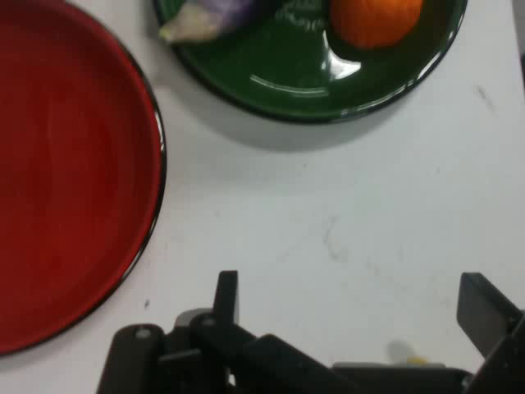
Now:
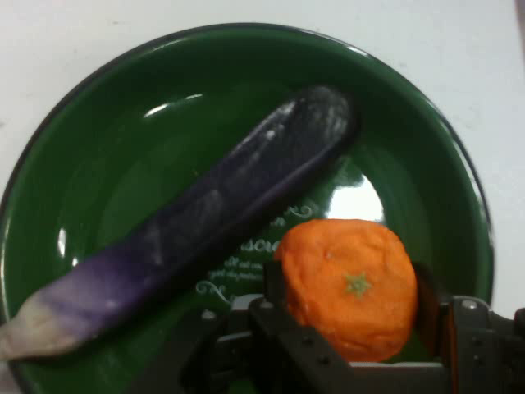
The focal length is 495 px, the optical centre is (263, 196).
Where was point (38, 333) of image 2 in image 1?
[195, 22]
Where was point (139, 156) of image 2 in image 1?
out of view
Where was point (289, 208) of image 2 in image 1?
out of view
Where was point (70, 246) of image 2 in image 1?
out of view
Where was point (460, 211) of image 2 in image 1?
out of view
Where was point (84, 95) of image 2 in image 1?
out of view
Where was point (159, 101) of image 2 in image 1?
out of view
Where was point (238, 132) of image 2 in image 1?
out of view
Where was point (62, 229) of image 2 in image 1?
out of view
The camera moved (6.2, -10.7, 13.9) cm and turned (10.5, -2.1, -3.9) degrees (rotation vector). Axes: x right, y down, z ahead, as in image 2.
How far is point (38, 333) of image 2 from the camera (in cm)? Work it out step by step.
Same point in image 1: (195, 22)
Lens distortion: small
Without the rotation = (195, 22) rotated by (-10.5, 2.1, 3.9) degrees = (224, 116)
Shift in y = 116 - 333 = -217 px
Pixels from centre = 116 - 196 = -80 px
Depth = (focal length * move down - pixels from centre * move ahead) / shift = (495 * (-10.7) - (-80) * 13.9) / (-217) = (-5296.5 - (-1112)) / (-217) = -4184.5 / (-217) = 19.3 cm
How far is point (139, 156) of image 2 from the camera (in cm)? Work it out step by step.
Same point in image 1: out of view, so can't triangulate
Estimated depth: about 26.0 cm
